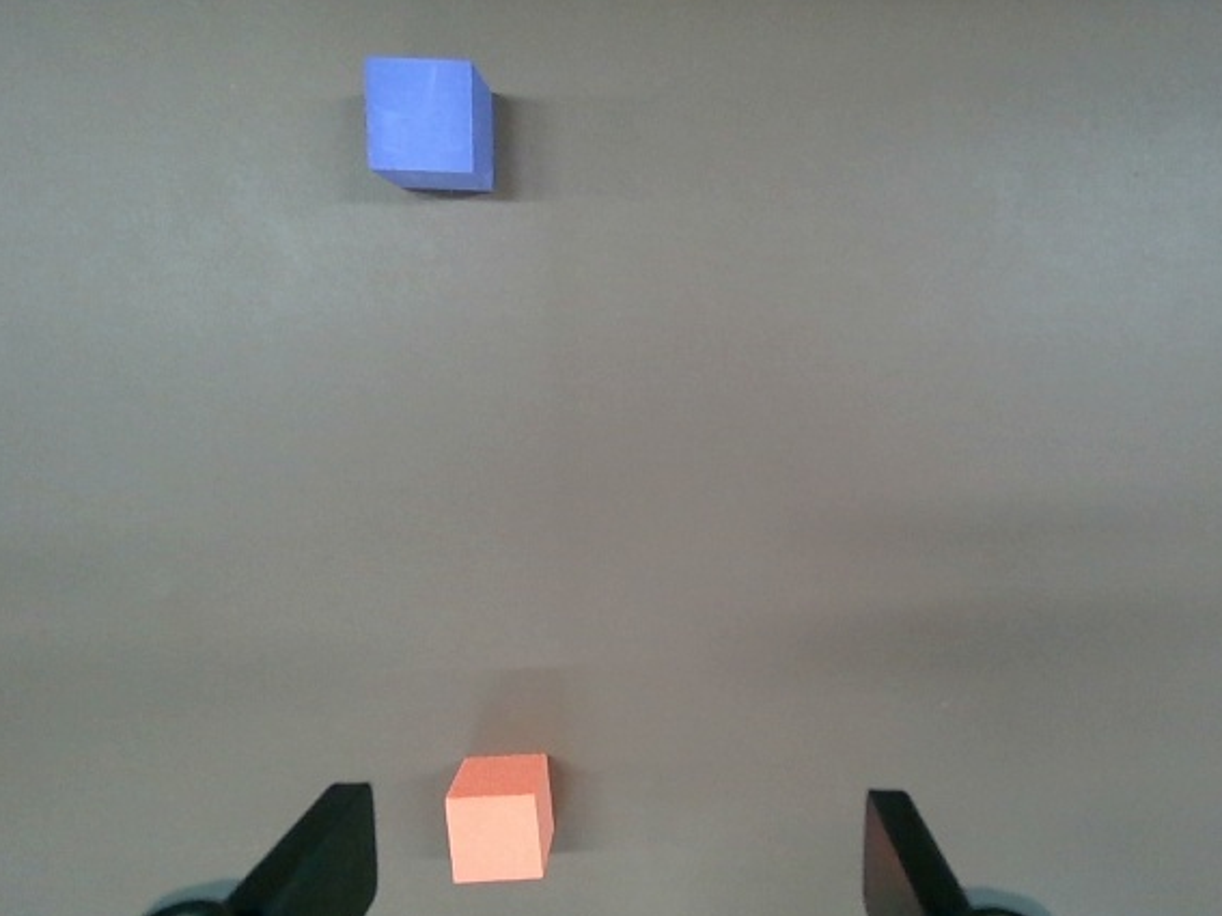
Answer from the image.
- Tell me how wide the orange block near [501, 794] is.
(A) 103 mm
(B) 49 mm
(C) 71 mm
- C
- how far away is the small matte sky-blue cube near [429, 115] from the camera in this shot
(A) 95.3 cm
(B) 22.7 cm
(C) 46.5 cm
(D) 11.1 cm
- C
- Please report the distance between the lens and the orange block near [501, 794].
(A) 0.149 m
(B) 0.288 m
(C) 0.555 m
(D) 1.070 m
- C
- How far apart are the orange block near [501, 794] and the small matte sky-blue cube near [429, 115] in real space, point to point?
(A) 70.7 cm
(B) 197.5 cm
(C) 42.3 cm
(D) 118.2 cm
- C
